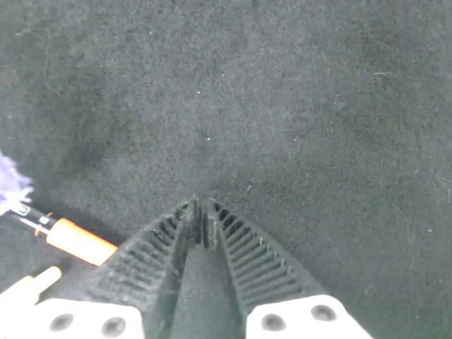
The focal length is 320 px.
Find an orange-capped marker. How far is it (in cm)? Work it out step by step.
Location: (74, 242)
Edges: (54, 245), (67, 219)
Apparent size = sqrt((67 - 54)**2 + (245 - 219)**2) = 29 px
Real size ~ 1.1 cm
Depth = focal length * real size / apparent size = 320 * 1.1 / 29 = 12.1 cm
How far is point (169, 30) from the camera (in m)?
0.141
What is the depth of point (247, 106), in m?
0.142
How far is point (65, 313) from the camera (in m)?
0.073
